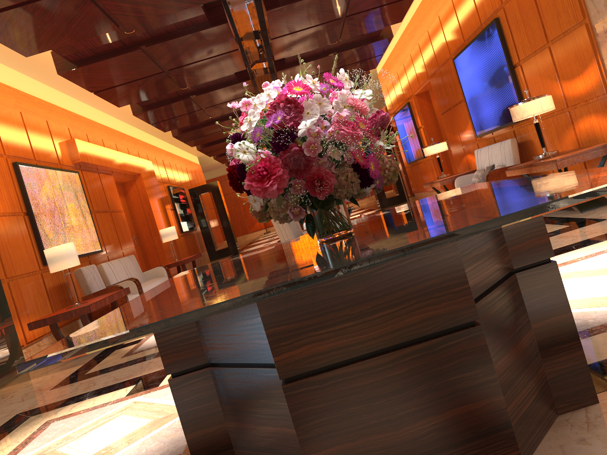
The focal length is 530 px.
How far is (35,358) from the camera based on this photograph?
1.16 metres

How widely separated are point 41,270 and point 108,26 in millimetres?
3462

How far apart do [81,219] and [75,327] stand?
189cm

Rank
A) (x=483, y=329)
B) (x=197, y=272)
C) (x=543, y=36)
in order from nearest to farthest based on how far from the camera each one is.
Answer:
(x=483, y=329)
(x=197, y=272)
(x=543, y=36)

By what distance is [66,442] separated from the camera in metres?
2.97

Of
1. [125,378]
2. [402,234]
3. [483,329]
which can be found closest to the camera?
[402,234]

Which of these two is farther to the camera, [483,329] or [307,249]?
[307,249]

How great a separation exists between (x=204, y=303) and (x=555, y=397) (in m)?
1.22

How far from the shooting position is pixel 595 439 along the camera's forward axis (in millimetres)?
1519

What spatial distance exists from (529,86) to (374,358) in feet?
21.7

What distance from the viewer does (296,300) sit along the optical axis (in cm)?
130

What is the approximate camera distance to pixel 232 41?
7.08m

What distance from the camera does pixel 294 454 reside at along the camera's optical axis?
1487mm

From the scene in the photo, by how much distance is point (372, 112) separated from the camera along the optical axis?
6.45 feet

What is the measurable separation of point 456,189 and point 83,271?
6054mm

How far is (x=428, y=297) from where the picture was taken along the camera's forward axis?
51.2 inches

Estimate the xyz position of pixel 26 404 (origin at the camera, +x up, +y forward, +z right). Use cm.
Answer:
(-161, 425, -224)

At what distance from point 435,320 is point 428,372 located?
130mm

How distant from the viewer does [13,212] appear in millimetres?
6735

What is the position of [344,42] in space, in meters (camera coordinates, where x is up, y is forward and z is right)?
(2.84, 9.08, 0.71)

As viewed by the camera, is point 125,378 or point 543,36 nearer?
point 125,378

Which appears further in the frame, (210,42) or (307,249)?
(210,42)

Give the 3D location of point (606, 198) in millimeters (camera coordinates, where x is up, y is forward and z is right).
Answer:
(85, 5341, 3077)
